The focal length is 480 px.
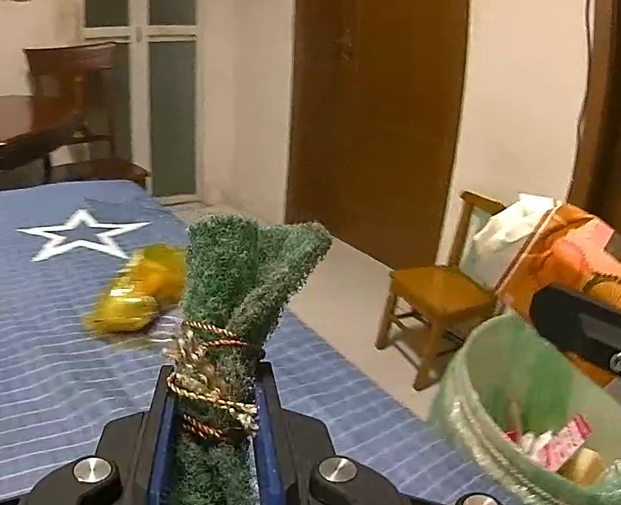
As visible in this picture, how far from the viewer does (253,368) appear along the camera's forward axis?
0.109 metres

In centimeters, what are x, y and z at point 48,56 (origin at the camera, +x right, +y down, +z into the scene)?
(-105.1, -83.4, 163.8)

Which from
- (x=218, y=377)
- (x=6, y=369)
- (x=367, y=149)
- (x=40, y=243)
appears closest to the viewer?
(x=218, y=377)

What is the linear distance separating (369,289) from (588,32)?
1.236 m

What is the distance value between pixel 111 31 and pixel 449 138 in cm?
160.3

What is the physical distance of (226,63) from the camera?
91.60 inches

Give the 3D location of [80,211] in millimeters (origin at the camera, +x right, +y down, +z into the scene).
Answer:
(-282, -52, 540)

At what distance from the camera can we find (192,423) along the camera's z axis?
0.334ft

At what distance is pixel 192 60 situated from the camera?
2253 mm

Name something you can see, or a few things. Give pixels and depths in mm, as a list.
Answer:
- blue star tablecloth (30, 288): 376 mm
- yellow wrapper (137, 290): 342 mm
- green-lined trash bin (525, 427): 463 mm
- small wooden chair (439, 303): 1291 mm

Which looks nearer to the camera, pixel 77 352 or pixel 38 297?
pixel 77 352

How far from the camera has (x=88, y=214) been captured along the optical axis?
21.15 inches

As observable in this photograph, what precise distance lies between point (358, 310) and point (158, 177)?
4.417 feet

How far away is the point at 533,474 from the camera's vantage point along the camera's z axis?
27.0cm

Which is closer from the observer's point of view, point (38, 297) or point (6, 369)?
point (6, 369)

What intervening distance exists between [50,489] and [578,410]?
506 millimetres

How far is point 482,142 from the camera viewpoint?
1.358 meters

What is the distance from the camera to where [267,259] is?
119 millimetres
